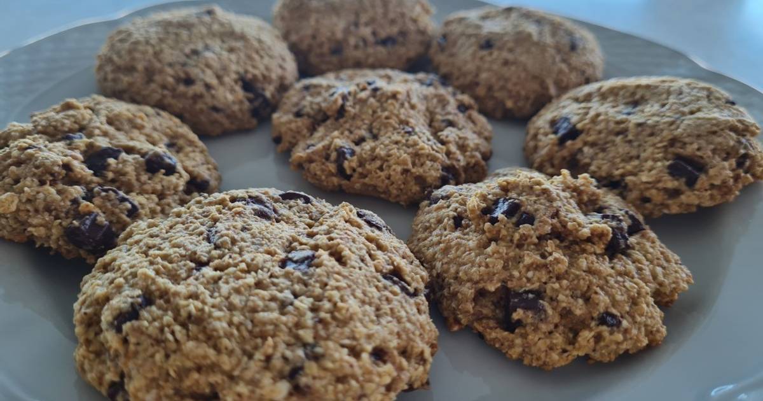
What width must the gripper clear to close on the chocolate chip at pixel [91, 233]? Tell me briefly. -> Just about 1.3cm.
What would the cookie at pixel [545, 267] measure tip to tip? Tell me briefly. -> 6.7cm or so.
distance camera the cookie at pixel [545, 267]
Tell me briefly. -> About 19.0cm from the camera.
